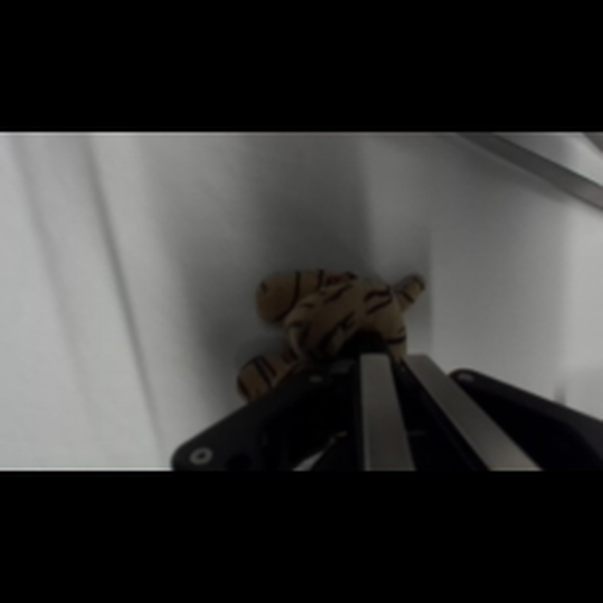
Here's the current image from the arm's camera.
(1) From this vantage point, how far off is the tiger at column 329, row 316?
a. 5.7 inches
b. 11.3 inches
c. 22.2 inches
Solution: a.
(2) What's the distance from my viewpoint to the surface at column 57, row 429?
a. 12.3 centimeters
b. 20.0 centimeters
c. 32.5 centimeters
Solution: b.
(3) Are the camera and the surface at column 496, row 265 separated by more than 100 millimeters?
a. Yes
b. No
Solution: a.
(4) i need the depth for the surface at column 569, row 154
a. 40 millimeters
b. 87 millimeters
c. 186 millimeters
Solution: c.
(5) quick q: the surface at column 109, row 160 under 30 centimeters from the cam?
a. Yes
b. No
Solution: a.
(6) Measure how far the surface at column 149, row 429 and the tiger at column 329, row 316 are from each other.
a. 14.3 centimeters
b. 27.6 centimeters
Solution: a.
